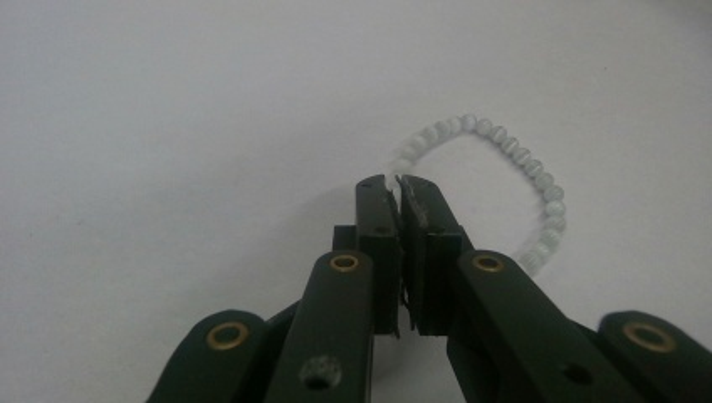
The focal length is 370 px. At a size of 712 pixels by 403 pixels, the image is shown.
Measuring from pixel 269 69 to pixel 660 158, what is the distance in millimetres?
158

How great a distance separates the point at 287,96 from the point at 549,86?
111 mm

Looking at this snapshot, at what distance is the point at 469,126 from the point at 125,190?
0.12 m

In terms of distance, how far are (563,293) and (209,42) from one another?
6.45 inches

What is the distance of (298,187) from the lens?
122 mm

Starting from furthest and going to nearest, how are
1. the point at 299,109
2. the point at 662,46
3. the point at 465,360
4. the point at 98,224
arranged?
the point at 662,46 > the point at 299,109 > the point at 98,224 > the point at 465,360

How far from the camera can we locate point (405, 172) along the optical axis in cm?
12.8

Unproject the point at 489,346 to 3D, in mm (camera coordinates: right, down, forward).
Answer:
(22, 23, 59)

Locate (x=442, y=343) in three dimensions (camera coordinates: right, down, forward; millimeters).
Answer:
(21, 35, 89)

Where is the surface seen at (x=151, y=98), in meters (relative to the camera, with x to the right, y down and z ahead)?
(-0.077, -0.039, 0.137)

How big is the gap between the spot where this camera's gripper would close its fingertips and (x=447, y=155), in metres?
0.04

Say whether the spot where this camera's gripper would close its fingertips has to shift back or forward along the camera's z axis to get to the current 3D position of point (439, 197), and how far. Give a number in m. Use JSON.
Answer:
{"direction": "back", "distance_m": 0.020}

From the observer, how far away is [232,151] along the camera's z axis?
12.7 centimetres

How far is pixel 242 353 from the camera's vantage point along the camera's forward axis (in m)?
0.06

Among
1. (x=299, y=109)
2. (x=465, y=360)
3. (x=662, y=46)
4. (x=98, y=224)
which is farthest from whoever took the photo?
(x=662, y=46)

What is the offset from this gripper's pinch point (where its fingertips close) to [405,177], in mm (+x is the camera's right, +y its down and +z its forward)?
(4, -9, -9)

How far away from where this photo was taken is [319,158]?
0.13 metres

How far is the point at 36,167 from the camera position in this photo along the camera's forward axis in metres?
0.12

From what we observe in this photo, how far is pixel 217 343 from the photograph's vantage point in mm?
57

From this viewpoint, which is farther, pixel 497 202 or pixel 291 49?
pixel 291 49

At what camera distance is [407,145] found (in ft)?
0.44

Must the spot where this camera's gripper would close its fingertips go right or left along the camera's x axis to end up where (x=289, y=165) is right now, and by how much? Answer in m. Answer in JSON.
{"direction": "left", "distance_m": 0.033}

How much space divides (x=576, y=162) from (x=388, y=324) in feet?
0.34

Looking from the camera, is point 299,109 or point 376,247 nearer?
point 376,247

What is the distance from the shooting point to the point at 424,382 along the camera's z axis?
0.10 metres

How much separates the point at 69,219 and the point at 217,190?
4.4 cm

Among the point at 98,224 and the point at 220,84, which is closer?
the point at 98,224
